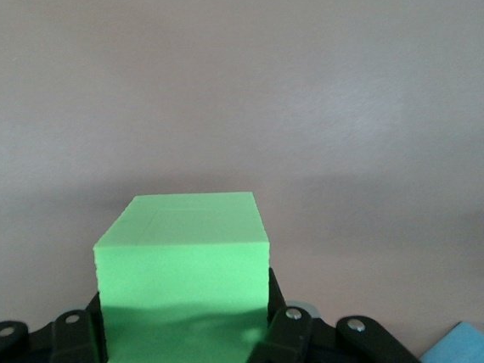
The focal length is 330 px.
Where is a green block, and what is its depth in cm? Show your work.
Pixel: (182, 259)
Opposite edges: (98, 277), (267, 277)
Apparent span = 267 - 98 = 169 px
Real span ≈ 6.0 cm
Distance from the camera = focal length × real span / apparent span = 330 × 6.0 / 169 = 11.7 cm
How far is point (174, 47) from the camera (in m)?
0.32
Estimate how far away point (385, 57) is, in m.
0.30
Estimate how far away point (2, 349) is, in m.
0.10
